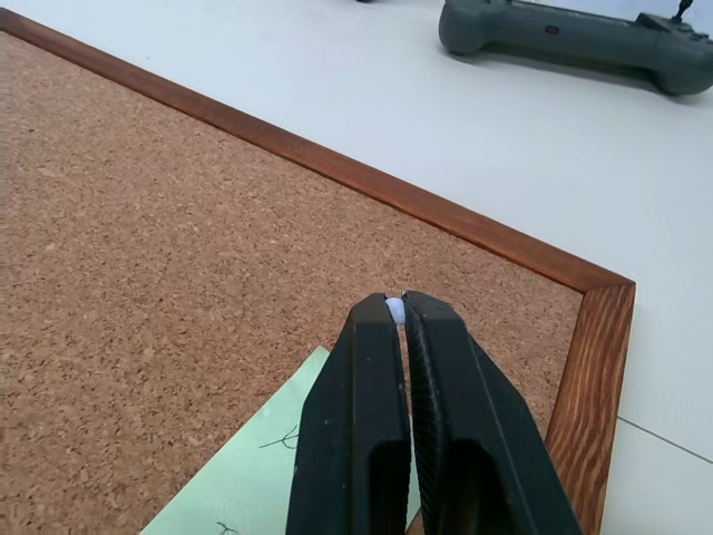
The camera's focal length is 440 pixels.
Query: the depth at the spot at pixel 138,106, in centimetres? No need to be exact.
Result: 22
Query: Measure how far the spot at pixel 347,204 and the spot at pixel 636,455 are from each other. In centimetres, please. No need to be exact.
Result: 14
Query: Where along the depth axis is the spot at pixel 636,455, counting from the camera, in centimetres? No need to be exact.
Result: 14
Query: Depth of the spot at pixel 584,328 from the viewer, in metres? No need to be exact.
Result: 0.16
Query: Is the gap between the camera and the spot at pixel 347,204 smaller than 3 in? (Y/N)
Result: N
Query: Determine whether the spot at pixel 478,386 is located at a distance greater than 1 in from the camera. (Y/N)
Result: Y
